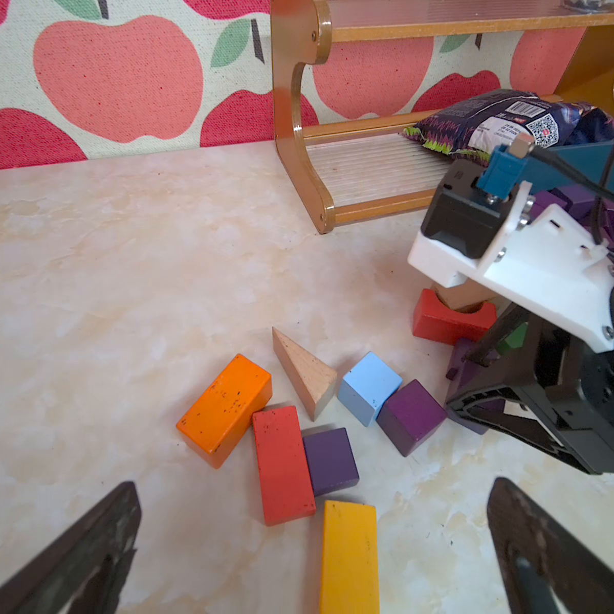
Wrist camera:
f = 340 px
[request] How far is the fingertip position from the mixed blocks at (x=282, y=462) in centimetres?
[reply] 12.2
